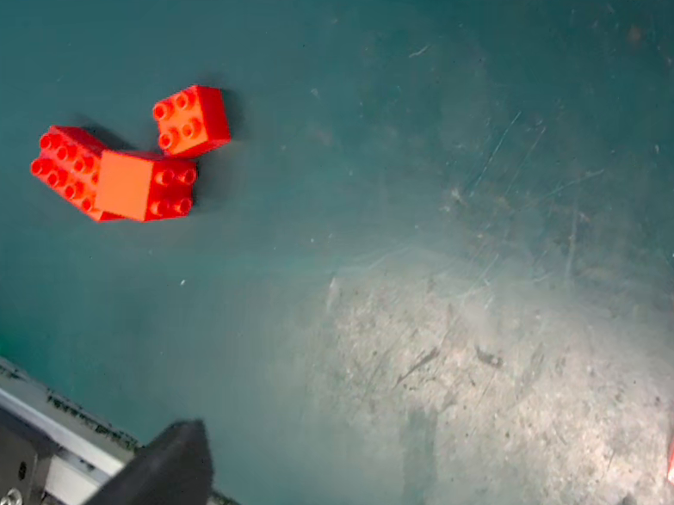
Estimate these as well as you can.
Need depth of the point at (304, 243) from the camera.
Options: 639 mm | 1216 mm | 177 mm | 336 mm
336 mm
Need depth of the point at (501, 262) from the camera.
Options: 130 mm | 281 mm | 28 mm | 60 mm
281 mm
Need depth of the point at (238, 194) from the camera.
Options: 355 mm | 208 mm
355 mm
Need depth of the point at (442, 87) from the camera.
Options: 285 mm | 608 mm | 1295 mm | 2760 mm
285 mm
